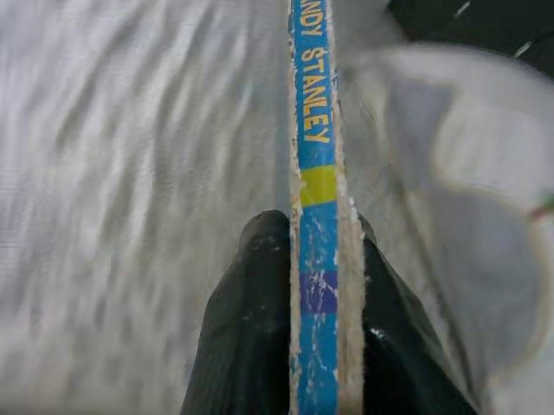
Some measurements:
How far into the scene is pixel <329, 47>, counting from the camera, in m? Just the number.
0.08
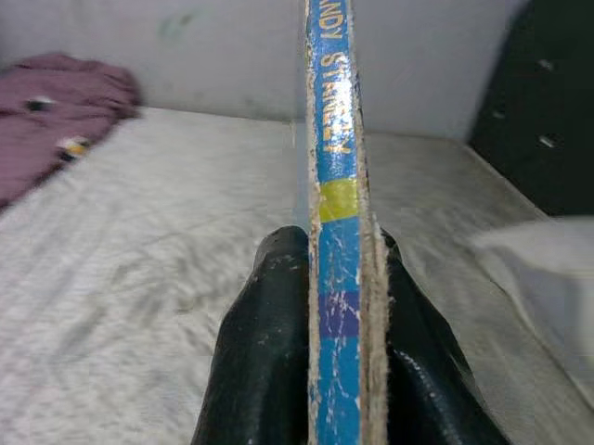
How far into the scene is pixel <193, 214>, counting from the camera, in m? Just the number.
0.79
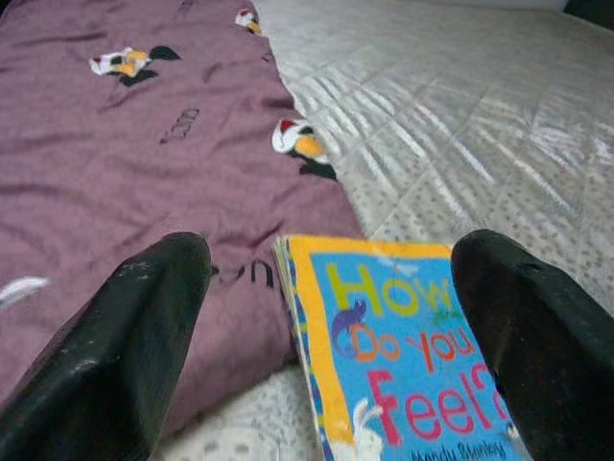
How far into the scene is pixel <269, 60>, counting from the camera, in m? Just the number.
0.66
